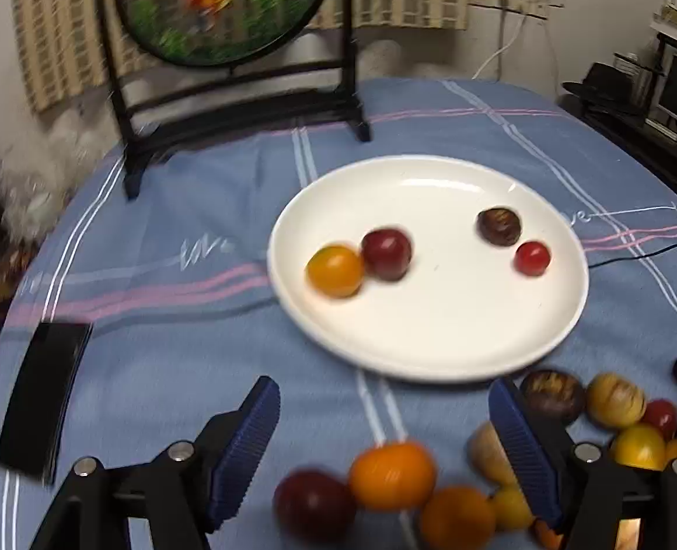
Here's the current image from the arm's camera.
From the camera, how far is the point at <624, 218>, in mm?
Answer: About 316 millimetres.
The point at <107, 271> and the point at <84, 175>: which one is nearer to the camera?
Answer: Pretty sure it's the point at <107, 271>.
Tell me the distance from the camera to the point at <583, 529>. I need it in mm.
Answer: 40 millimetres from the camera.
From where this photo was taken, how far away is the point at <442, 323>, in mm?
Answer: Roughly 247 millimetres.
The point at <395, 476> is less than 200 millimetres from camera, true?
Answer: Yes
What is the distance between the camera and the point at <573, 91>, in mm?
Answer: It's roughly 991 millimetres from the lens.
